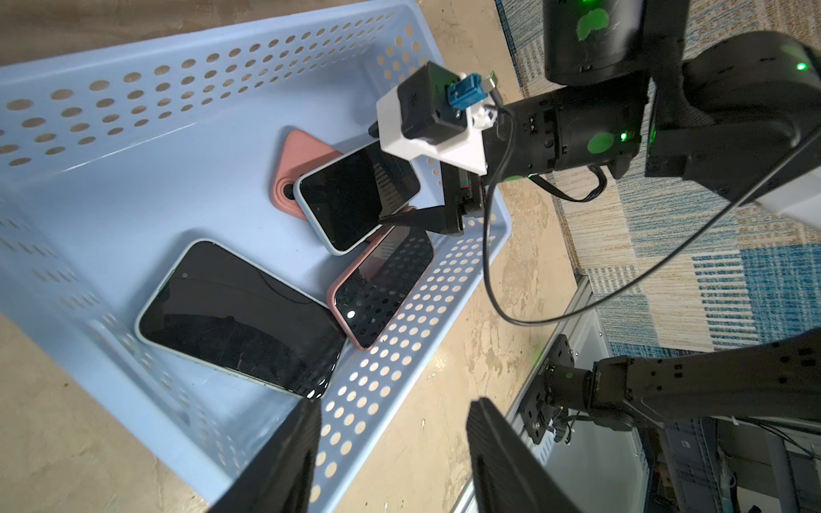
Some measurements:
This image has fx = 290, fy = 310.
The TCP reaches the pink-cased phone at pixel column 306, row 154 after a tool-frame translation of 8.4 centimetres left, 4.1 centimetres up and 21.2 centimetres forward.
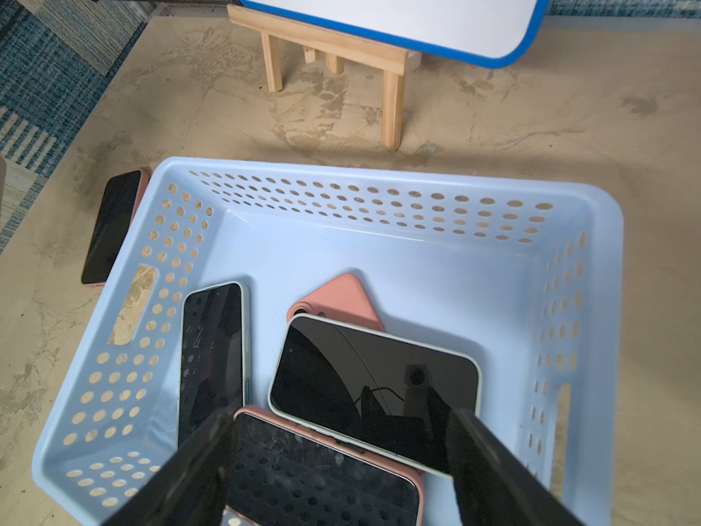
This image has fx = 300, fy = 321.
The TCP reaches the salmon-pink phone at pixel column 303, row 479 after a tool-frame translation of 2.9 centimetres left, 14.5 centimetres down and 6.5 centimetres forward.
